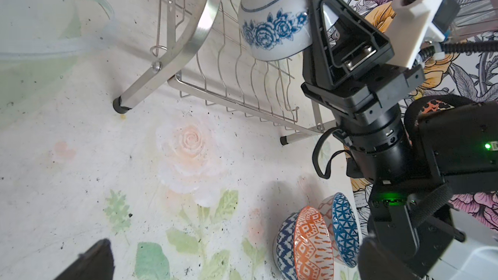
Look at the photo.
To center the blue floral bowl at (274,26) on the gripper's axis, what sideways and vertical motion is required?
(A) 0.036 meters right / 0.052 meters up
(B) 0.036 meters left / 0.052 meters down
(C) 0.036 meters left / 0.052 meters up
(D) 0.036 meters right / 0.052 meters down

A

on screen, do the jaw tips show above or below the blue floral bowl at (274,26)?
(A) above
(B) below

B

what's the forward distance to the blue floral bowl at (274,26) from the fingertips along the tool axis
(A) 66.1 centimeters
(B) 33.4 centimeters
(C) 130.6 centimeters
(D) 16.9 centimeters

D

